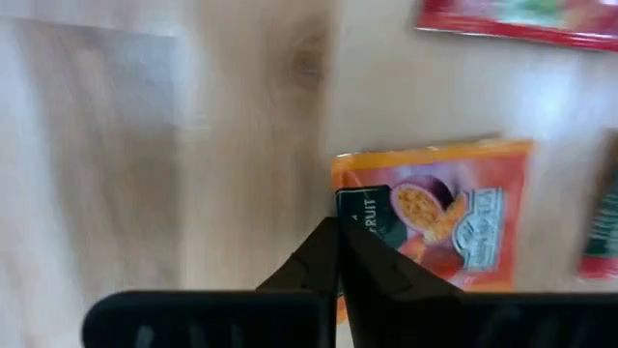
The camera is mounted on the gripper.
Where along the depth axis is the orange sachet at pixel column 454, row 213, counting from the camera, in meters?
Around 0.111m
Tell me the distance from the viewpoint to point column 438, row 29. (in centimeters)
Around 9.3cm
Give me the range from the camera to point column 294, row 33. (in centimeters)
Around 9.0cm
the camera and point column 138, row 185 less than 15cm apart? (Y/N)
Y
